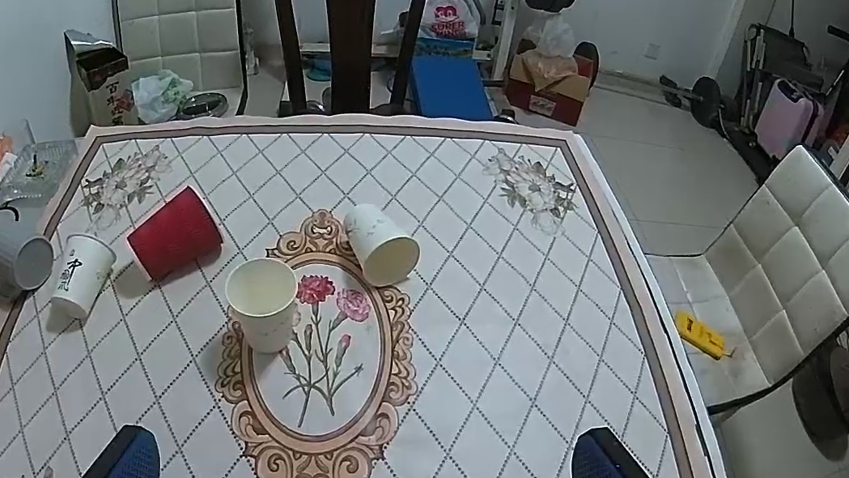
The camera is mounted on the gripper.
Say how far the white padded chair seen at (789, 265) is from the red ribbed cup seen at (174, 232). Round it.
Estimated: 122 centimetres.
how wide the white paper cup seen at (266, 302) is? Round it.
I'd estimate 7 centimetres.
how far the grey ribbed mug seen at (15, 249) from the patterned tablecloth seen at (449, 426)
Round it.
Approximately 58 centimetres.
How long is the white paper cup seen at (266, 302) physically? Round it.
It measures roughly 10 centimetres.
